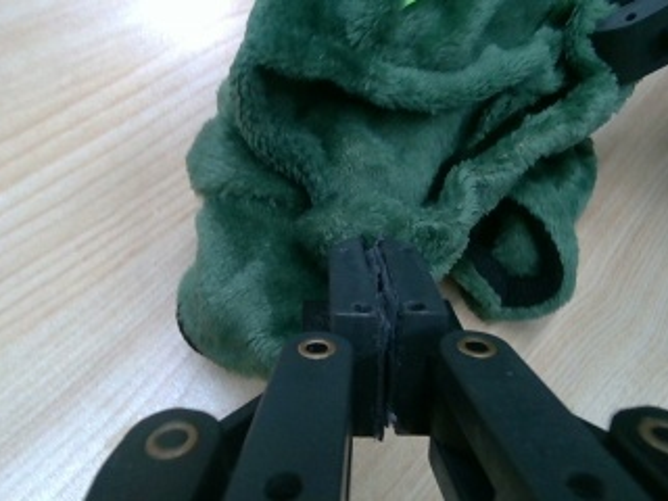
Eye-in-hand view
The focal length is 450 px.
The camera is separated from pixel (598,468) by 5 centimeters.
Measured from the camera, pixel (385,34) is 13 centimeters away.
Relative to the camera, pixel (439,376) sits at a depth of 7 centimeters.
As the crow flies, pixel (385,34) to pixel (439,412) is 10 centimeters.
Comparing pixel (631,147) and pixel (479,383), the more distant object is pixel (631,147).
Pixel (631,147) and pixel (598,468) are 22 centimeters apart.
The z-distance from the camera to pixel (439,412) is 7 centimeters.
